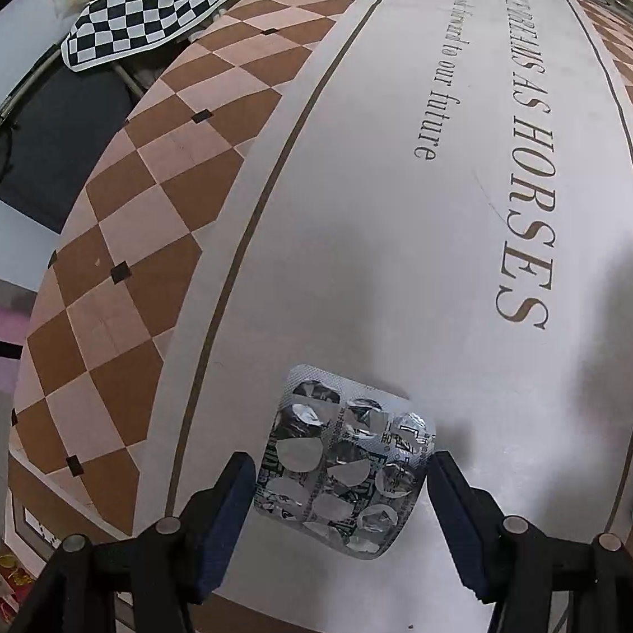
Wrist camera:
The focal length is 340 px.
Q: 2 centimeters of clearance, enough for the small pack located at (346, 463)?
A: No
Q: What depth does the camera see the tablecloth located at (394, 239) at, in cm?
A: 15.0 centimeters
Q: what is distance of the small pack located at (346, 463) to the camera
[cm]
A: 10.7 centimeters
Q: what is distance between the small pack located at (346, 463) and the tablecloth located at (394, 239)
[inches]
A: 4.0 inches
